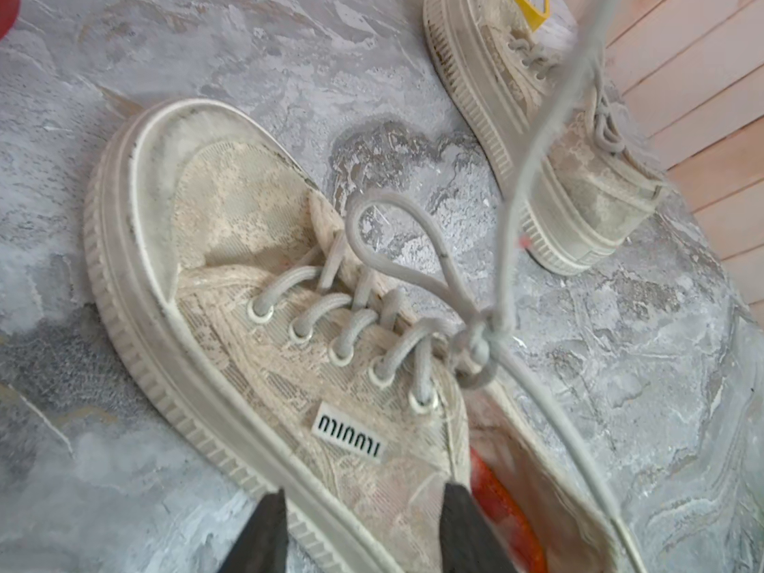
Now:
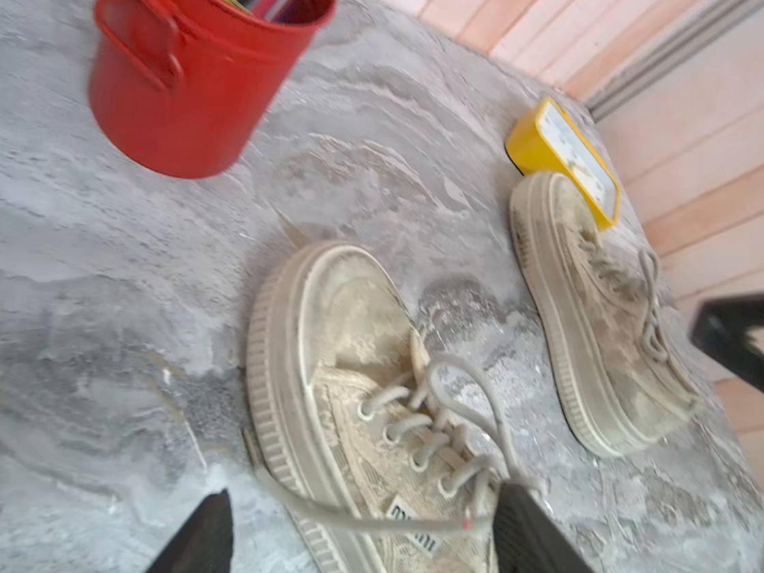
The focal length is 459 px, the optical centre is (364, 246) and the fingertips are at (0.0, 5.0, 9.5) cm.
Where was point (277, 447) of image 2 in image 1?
[159, 389]
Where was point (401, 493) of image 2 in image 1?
[327, 399]
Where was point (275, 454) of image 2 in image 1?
[161, 398]
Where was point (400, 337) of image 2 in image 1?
[296, 205]
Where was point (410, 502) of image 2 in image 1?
[340, 406]
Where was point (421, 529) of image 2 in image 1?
[359, 434]
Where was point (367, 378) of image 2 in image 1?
[254, 269]
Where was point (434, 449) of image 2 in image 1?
[356, 332]
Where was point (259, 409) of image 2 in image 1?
[124, 349]
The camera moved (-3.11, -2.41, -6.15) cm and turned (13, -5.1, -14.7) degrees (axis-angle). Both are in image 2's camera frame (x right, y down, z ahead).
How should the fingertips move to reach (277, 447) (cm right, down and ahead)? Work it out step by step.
Same point in image 1: (159, 389)
Lens distortion: small
Corrected for the turn = (159, 389) rotated by (-13, 5.1, 14.7) degrees = (146, 447)
Disparity in x = 146 − 277 = -131 px
Pixels from centre = 146 − 364 = -218 px
Depth = (focal length × move right − pixels from centre × move ahead) ÷ disparity = (459 × (-3.11) − (-218) × (-6.15)) ÷ (-131) = (-1427.49 − 1340.7) ÷ (-131) = -2768.19 ÷ (-131) = 21.1 cm
Right of the camera ≈ -4.0 cm
Down from the camera ≈ 8.6 cm
Offset = (right, down, depth) − fingertips = (-4.0, 8.6, 21.1) − (0.0, 5.0, 9.5) = (-4.0, 3.6, 11.6) cm
If I closed now, would that point be between the fingertips? no
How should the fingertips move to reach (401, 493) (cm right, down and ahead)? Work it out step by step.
Same point in image 1: (327, 399)
Lens distortion: small
Corrected for the turn = (327, 399) rotated by (-13, 5.1, 14.7) degrees = (310, 512)
Disparity in x = 310 − 401 = -91 px
Pixels from centre = 310 − 364 = -54 px
Depth = (focal length × move right − pixels from centre × move ahead) ÷ disparity = (459 × (-3.11) − (-54) × (-6.15)) ÷ (-91) = (-1427.49 − 332.1) ÷ (-91) = -1759.59 ÷ (-91) = 19.3 cm
Right of the camera ≈ 1.6 cm
Down from the camera ≈ 9.7 cm
Offset = (right, down, depth) − fingertips = (1.6, 9.7, 19.3) − (0.0, 5.0, 9.5) = (1.6, 4.7, 9.8) cm
If I closed now, would that point be between the fingertips? no
